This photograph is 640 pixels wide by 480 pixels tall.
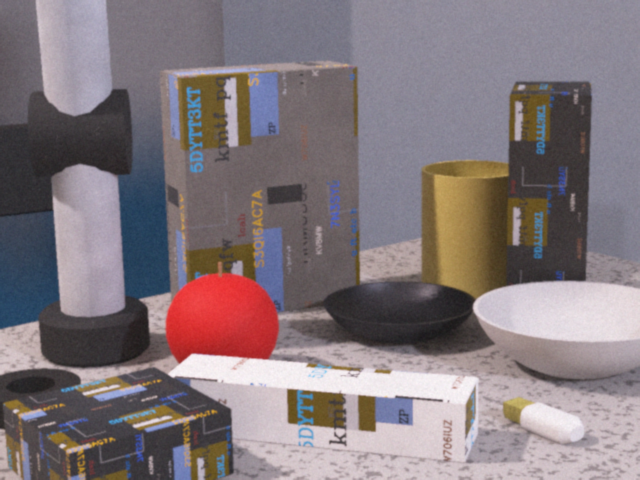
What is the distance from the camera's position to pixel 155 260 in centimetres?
302.6

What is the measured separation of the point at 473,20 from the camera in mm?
4033

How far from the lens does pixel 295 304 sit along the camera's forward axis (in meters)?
1.02

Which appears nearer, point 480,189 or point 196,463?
point 196,463

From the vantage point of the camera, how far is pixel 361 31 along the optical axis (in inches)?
163.73

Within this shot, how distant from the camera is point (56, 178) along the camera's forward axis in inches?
34.56

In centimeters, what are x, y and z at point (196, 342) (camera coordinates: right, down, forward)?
(-8.4, 6.9, 82.3)

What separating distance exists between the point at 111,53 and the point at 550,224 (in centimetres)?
206.6

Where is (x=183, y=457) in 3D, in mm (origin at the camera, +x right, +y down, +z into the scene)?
(-77, 122, 682)

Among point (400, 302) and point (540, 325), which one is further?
point (400, 302)

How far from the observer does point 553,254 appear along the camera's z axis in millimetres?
948

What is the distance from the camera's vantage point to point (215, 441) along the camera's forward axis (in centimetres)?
69.3

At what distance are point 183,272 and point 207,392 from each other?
25.5 cm

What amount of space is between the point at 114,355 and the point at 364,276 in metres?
0.30

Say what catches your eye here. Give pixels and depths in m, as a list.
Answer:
- box [341,406]: 0.728 m
- bowl [565,320]: 0.929 m

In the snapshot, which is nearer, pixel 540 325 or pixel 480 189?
pixel 540 325

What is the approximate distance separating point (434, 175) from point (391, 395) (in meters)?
0.35

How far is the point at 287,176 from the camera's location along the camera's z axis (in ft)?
3.26
